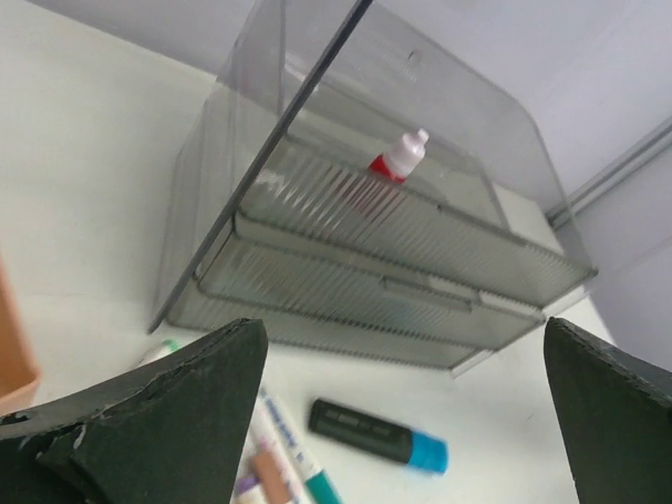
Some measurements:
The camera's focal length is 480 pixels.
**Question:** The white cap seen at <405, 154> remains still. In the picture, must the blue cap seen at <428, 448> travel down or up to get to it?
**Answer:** Up.

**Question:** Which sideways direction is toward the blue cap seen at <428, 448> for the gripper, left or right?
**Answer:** Right.

